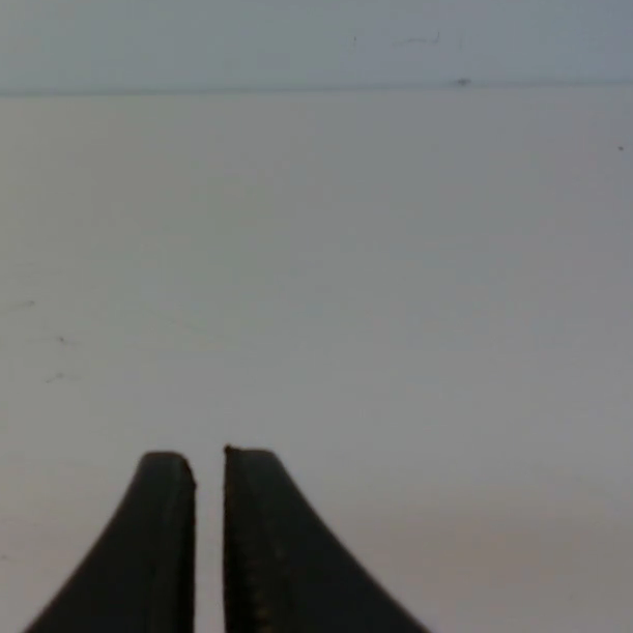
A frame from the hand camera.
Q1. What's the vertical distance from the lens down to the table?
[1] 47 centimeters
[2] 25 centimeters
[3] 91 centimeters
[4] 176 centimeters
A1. 2

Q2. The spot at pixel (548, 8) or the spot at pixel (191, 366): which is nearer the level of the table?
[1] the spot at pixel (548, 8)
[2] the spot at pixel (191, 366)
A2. 2

